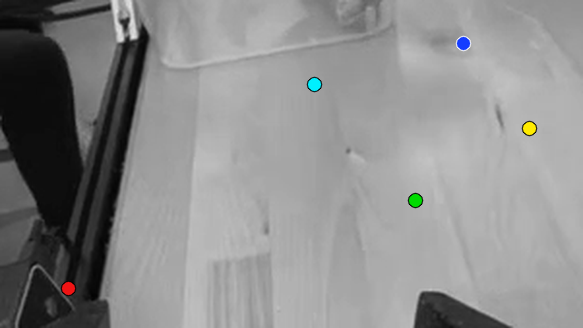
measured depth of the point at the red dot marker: 33.1 cm
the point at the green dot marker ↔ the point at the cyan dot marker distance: 13.3 cm
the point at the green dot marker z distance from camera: 34.7 cm
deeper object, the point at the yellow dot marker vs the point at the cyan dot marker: the point at the cyan dot marker
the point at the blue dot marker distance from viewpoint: 45.0 cm
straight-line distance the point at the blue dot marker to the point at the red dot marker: 30.3 cm
